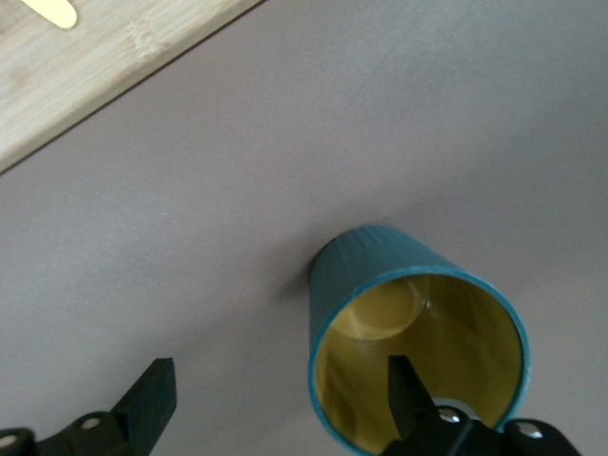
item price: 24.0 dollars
Input: Quick one: depth of the point at (22, 137)? Answer in millimeters.
Output: 193 mm.
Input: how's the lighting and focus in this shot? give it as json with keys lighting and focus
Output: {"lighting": "soft and a bit dim, with gentle shadows", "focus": "slightly soft"}
Input: I wonder if the point at (318, 24) is further away from the camera than the point at (217, 390).
Output: No.
Input: In terms of depth, which comes first from the camera: the point at (26, 244) or the point at (103, 77)?
Output: The point at (103, 77).
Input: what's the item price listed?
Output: the item price is 24.0 dollars.
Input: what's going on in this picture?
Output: a blue cup with a yellow inside sits on a plain grey surface between black gripper fingers, with the corner of a light wooden board at the top left.
Input: Can you tell how far the cup @ (380, 267) is from the camera? Answer in millimeters.
Output: 136 mm.
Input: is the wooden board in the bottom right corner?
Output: no, the wooden board is in the top left corner.
